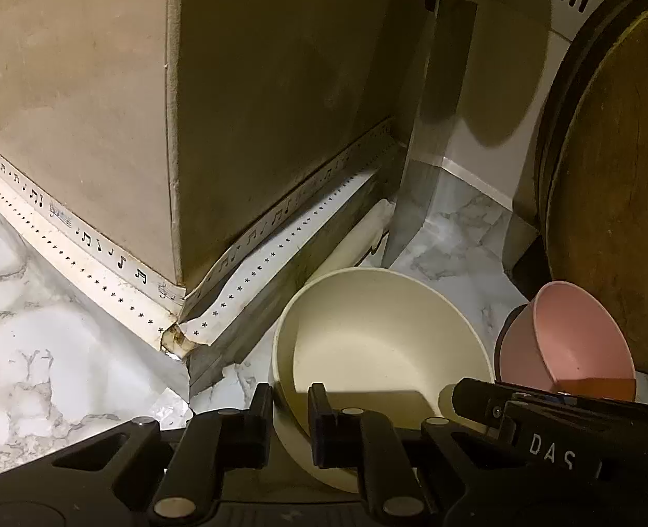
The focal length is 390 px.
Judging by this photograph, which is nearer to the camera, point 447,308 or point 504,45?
point 447,308

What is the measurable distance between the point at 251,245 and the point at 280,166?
4.2 cm

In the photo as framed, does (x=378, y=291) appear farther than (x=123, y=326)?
Yes

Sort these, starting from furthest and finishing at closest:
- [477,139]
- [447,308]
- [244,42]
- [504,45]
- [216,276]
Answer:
1. [477,139]
2. [504,45]
3. [447,308]
4. [216,276]
5. [244,42]

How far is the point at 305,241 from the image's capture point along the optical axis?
0.699 feet

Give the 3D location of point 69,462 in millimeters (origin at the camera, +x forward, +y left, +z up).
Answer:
(62, 53, -41)

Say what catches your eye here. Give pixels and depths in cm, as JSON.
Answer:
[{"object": "cream bowl", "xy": [378, 349], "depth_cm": 21.7}]

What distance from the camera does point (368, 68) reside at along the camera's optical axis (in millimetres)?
200

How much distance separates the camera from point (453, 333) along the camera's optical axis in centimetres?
20.3

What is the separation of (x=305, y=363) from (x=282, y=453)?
0.164 feet

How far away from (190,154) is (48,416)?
16.7 centimetres

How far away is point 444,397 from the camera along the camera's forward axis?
201 mm

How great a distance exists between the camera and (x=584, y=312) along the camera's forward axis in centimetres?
25.7

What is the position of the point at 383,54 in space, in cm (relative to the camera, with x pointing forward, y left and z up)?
(20.4, -3.7, 12.2)

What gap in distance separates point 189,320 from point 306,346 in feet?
0.224

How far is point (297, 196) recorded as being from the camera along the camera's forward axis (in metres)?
0.211

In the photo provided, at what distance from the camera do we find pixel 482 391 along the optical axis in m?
0.166

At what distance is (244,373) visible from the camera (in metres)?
0.212
